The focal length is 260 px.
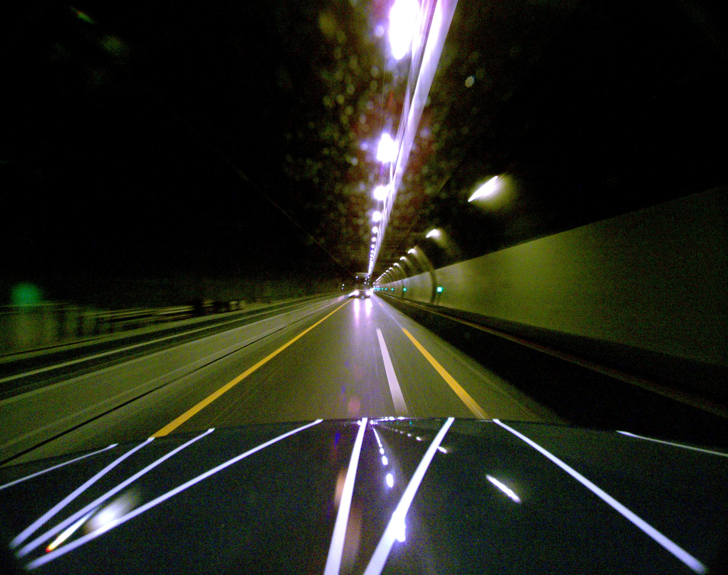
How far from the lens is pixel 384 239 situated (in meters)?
17.3

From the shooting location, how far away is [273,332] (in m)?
9.10

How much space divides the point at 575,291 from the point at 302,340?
8.35 metres

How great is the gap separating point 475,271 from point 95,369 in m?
15.0

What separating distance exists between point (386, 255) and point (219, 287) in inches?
657

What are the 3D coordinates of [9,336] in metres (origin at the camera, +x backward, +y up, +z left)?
(-6.93, -1.25, 9.64)

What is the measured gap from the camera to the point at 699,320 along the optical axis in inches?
182

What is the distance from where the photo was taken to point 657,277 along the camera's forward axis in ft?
17.3

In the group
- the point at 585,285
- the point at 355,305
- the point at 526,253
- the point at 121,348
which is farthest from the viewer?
the point at 355,305

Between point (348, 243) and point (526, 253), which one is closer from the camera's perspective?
point (526, 253)

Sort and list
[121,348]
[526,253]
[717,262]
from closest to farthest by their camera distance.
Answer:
[717,262] → [121,348] → [526,253]

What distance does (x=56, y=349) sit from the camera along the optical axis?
7.55m

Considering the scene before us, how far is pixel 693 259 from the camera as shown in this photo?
4.66 metres

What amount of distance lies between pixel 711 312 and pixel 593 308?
237 cm

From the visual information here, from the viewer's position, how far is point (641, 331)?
5.55m

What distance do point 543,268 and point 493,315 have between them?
3755 millimetres

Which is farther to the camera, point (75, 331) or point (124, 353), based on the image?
point (75, 331)

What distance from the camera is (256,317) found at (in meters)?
15.2

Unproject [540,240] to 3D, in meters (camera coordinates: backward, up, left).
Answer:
(-8.40, 1.63, -5.76)

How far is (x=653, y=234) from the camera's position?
17.1ft

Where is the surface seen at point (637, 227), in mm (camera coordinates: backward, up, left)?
(-5441, 1331, -5797)

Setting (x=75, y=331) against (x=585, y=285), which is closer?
(x=585, y=285)

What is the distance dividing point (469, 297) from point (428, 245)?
5.97 meters
